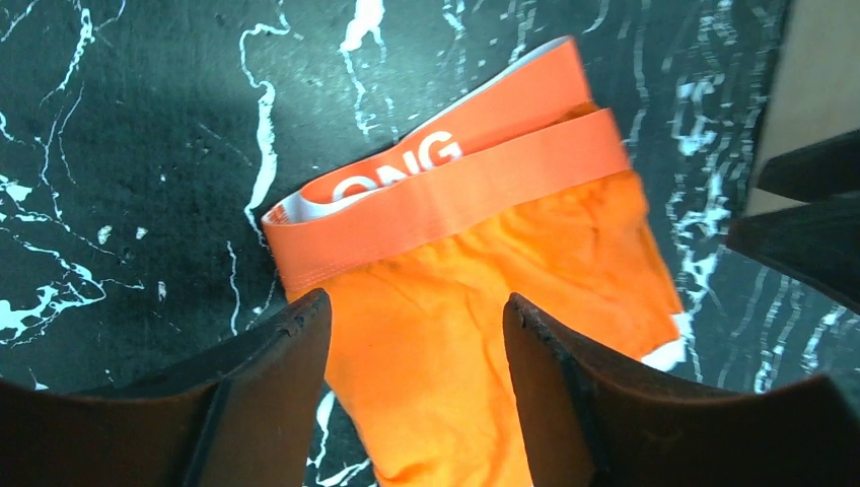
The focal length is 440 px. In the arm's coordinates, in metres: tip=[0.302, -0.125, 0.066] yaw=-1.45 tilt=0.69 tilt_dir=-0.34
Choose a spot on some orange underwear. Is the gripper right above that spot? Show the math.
Orange underwear: pixel (491, 210)
Going straight down, the gripper lands at: (381, 264)
Offset right in the picture: about 0.050 m
Offset up in the picture: about 0.020 m
Picture right, in the arm's axes = (cos(yaw), sin(yaw)) = (cos(-1.45), sin(-1.45)) = (0.121, -0.993)
Picture up, in the arm's axes = (-sin(yaw), cos(yaw)) = (0.993, 0.121)
Move = offset right * picture right + offset up * picture up = 0.050 * (0.121, -0.993) + 0.020 * (0.993, 0.121) = (0.026, -0.047) m
Target = tip + move = (0.302, -0.125) + (0.026, -0.047) = (0.328, -0.172) m
Length of the move = sqrt(0.026^2 + (-0.047)^2) = 0.054 m
Lined up (within 0.02 m)? 0.054 >= 0.02, so no
